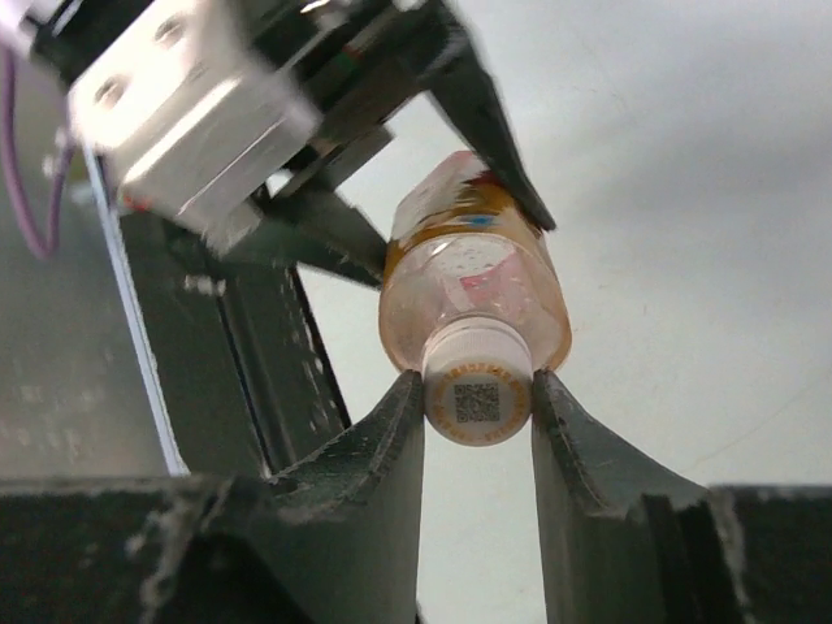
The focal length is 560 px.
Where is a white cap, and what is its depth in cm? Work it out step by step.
Location: (479, 369)
Opposite edges: (477, 317), (477, 445)
Size in the image = 445 - 317 = 128 px
Real size ≈ 3.3 cm
Distance = focal length × real size / size in the image = 560 × 3.3 / 128 = 14.4 cm
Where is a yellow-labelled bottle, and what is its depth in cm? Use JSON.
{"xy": [471, 312], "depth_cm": 16.3}
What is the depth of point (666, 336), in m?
0.436
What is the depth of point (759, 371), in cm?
43.0
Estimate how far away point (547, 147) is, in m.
0.475
